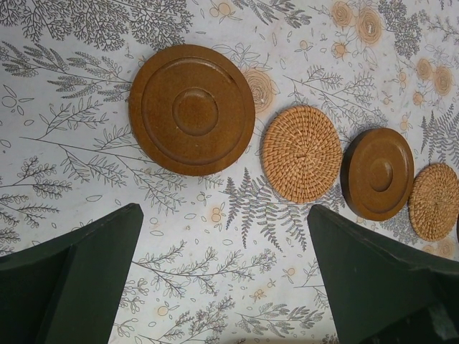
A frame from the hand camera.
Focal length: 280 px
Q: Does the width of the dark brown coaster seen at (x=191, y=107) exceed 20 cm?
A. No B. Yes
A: A
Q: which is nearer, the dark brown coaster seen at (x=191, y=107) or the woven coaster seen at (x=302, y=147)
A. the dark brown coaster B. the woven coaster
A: A
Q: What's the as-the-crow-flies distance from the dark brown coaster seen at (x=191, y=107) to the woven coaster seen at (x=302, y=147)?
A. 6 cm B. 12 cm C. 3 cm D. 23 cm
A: B
